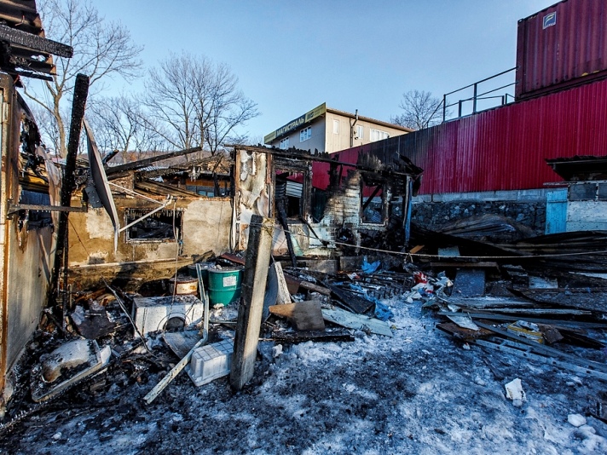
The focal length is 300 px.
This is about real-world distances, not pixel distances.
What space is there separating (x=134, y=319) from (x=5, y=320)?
211 cm

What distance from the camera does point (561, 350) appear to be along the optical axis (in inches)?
181

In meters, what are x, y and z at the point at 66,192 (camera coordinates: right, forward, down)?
(-3.08, 3.86, -0.45)

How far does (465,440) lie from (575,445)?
0.96 m

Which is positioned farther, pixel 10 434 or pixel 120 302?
pixel 120 302

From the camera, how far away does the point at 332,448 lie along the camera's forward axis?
8.80 feet

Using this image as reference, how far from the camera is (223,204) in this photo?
808 cm

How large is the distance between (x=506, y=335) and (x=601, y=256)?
19.0ft

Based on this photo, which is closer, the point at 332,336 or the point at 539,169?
the point at 332,336

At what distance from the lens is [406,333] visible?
17.6ft

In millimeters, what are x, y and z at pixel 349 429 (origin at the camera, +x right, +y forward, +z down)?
(452, 2940, 1967)

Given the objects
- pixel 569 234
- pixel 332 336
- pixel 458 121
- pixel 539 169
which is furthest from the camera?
pixel 458 121

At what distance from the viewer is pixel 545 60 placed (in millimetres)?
13777

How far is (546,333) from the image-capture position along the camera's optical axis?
486 centimetres

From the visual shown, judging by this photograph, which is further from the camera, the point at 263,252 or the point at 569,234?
the point at 569,234

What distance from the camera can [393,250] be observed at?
1201 cm

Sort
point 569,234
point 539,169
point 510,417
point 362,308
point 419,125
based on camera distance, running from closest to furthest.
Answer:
point 510,417, point 362,308, point 569,234, point 539,169, point 419,125

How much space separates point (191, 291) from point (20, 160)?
11.7 feet

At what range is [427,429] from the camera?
9.75ft

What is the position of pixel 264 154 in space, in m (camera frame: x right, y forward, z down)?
(-1.11, 8.53, -2.08)

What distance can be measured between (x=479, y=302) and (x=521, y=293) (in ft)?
5.05

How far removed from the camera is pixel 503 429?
295cm

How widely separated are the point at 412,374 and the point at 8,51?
562 cm
